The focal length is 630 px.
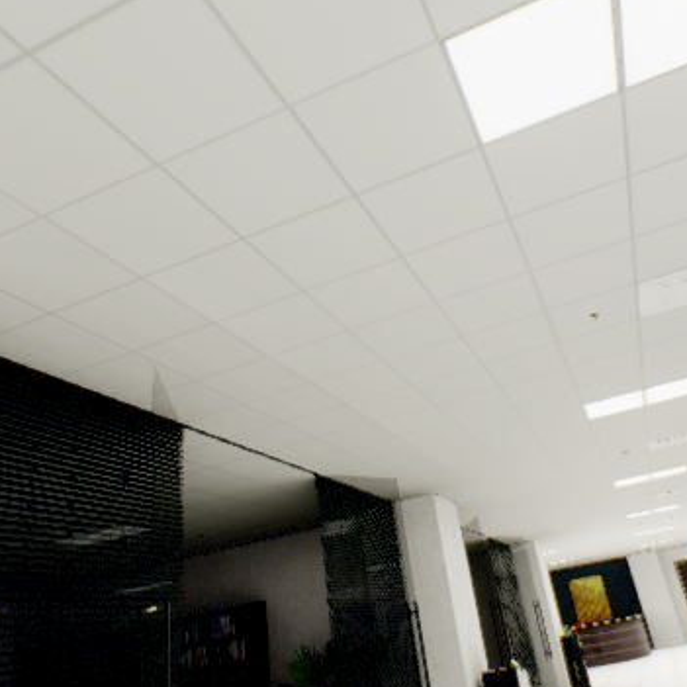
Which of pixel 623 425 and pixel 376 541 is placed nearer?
pixel 623 425

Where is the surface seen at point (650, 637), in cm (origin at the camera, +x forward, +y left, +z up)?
(2066, -1053, -999)

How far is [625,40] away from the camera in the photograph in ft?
6.08

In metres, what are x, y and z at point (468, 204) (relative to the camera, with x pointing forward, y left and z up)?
(2.51, -0.52, 0.57)

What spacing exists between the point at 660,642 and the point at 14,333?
2324 centimetres

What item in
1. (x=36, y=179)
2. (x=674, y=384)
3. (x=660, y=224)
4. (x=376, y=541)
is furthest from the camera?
(x=376, y=541)

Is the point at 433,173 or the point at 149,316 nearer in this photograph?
the point at 433,173

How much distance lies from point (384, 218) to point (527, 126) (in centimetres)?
67

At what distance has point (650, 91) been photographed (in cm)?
205

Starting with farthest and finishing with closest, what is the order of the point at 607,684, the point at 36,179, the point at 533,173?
1. the point at 607,684
2. the point at 533,173
3. the point at 36,179

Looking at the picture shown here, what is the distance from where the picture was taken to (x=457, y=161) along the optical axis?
2.27 m

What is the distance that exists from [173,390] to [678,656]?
59.3ft

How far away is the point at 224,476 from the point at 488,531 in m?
6.92

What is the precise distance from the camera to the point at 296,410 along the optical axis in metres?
4.38

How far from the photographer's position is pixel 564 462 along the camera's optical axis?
6.98 m

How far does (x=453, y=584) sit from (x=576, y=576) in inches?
699

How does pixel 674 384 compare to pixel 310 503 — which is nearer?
pixel 674 384

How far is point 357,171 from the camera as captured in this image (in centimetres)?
227

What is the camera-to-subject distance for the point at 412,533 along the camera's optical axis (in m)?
7.42

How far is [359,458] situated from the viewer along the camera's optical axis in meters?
5.70

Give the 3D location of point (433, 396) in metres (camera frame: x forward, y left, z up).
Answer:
(4.48, -0.67, -0.38)

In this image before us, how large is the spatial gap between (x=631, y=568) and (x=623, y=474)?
1587 centimetres

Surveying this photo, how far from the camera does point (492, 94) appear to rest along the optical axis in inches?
78.8
